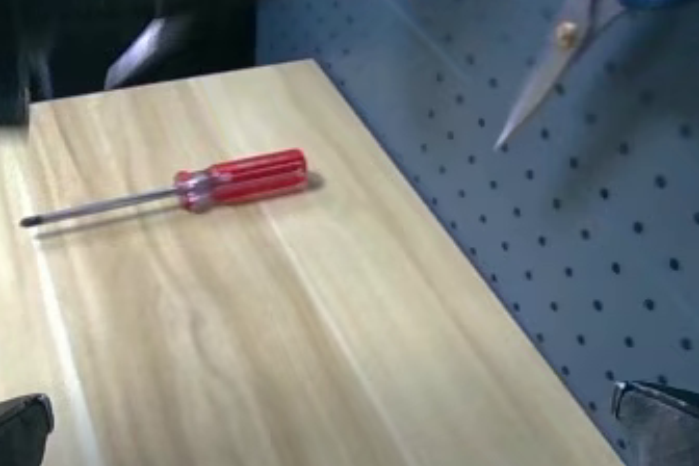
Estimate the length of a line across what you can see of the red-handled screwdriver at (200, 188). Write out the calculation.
True span ≈ 17.1 cm
Edges: (28, 226), (307, 166)
Span in the image = √((307 - 28)² + (226 - 166)²) = 285 px
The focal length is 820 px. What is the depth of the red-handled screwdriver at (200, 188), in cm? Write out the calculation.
Distance from the camera = focal length × true span / span in the image = 820 × 17.1 / 285 = 49.2 cm
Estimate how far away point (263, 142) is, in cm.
53.3
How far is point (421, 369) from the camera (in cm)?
41.7
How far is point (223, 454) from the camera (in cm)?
38.3
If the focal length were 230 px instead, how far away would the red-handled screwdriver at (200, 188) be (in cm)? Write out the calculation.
Distance from the camera = focal length × true span / span in the image = 230 × 17.1 / 285 = 13.8 cm
